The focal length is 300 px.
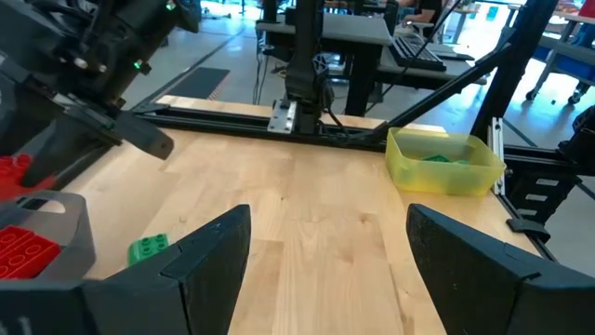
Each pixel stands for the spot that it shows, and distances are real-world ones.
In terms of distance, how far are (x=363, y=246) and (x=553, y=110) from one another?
13.703ft

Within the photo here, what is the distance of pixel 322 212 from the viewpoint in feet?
1.534

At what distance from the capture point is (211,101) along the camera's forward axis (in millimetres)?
764

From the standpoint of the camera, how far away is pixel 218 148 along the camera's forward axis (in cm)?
59.5

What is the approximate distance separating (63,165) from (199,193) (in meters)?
0.230

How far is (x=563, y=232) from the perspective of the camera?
69.01 inches

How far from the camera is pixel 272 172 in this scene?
1.782ft

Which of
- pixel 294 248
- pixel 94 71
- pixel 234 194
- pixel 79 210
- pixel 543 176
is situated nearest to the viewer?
pixel 94 71

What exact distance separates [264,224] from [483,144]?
0.444 meters

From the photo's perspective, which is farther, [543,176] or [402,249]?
[543,176]

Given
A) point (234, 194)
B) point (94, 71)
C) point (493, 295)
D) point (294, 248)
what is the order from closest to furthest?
point (493, 295) < point (94, 71) < point (294, 248) < point (234, 194)

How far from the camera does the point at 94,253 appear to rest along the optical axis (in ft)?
1.151

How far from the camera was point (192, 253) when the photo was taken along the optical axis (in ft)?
0.230

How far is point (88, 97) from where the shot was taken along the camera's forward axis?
246 millimetres

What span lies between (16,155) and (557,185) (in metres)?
0.899

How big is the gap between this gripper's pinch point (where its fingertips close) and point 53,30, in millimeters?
226

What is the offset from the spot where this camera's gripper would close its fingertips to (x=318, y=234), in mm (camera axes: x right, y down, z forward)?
(16, 72, 317)

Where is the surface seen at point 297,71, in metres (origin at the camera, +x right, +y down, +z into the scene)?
(-0.004, -0.185, 0.563)

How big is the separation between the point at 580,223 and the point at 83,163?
2506 mm

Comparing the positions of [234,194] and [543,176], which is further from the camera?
[543,176]

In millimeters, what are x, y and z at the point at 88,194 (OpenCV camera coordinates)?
(-317, 37, 448)

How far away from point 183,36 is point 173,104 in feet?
16.571

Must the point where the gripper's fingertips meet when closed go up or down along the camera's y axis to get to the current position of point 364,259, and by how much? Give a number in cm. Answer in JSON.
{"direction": "down", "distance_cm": 9.8}

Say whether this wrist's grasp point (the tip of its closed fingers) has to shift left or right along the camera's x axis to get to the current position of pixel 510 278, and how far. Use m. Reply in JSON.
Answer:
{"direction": "right", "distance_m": 0.032}

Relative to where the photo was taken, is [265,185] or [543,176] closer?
[265,185]

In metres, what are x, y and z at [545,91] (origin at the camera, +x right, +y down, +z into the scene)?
(3.113, -0.998, 3.779)

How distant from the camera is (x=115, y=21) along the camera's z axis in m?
0.245
